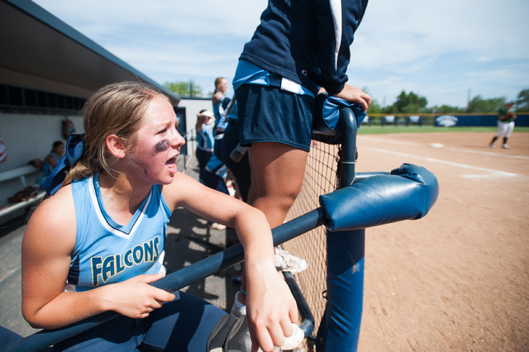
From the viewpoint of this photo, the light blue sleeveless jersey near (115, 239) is 0.87 m away.
